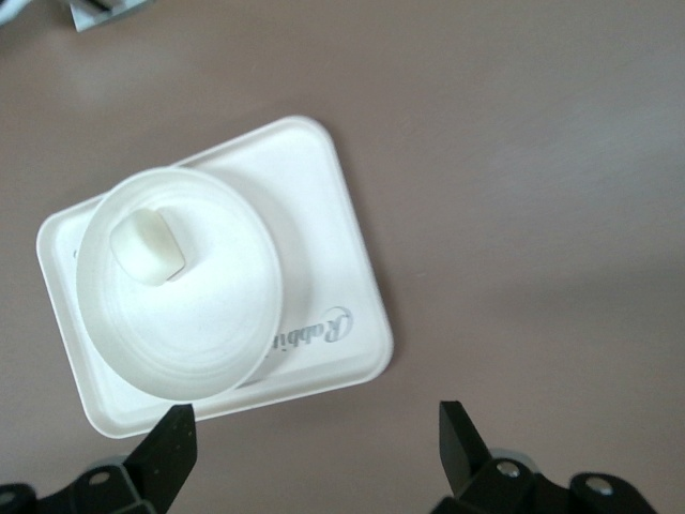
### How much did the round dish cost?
Can't tell from the photo.

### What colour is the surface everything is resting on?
Greyish brown

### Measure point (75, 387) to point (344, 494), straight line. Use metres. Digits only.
0.280

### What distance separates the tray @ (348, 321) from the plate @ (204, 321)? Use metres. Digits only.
0.129

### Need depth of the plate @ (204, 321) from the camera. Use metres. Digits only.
0.363

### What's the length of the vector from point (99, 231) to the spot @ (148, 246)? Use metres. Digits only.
0.065

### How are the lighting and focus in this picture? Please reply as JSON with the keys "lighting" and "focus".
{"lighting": "fairly even indoor light with soft shadows and a faint sheen on the surface", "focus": "slightly soft, but the main objects are clear"}

